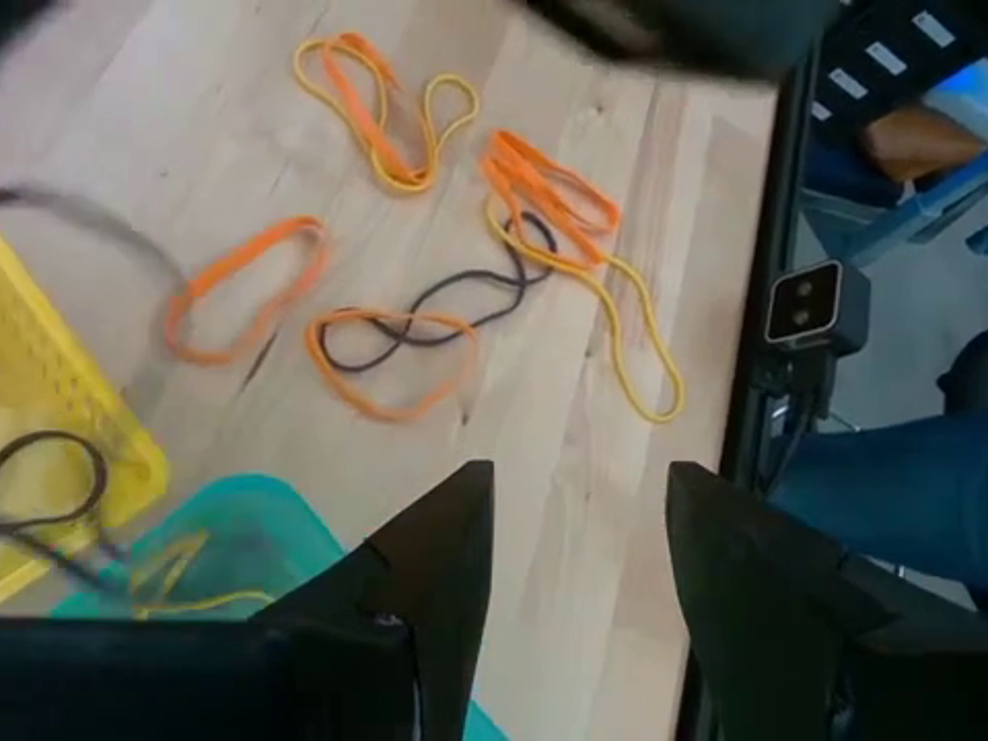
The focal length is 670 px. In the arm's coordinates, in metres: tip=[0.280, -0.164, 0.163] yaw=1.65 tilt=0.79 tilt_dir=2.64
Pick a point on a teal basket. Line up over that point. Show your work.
Teal basket: at (272, 546)
Where the gripper would land: (315, 540)
Error right in the picture ≈ -0.015 m
Error up in the picture ≈ -0.003 m
Picture right, in the arm's axes = (cos(yaw), sin(yaw)) = (cos(1.65), sin(1.65)) = (-0.079, 0.997)
Picture up, in the arm's axes = (-sin(yaw), cos(yaw)) = (-0.997, -0.079)
Move = error right × picture right + error up × picture up = -0.015 × (-0.079, 0.997) + (-0.003) × (-0.997, -0.079) = (0.004, -0.015) m
New position = tip + move = (0.280, -0.164) + (0.004, -0.015) = (0.284, -0.179) m
Length of the move = √(0.004² + (-0.015)²) = 0.016 m
Lined up already (within 0.02 m)? 0.016 < 0.02, so yes
